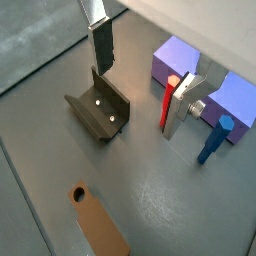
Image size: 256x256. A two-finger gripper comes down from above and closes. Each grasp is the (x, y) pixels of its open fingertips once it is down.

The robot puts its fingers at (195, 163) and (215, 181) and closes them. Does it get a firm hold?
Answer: No

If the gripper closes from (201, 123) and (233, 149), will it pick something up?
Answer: Yes

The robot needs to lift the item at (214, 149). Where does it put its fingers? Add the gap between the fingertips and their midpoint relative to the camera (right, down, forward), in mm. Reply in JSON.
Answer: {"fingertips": [[205, 125], [228, 147]], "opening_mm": 43, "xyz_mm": [154, 11, 260]}

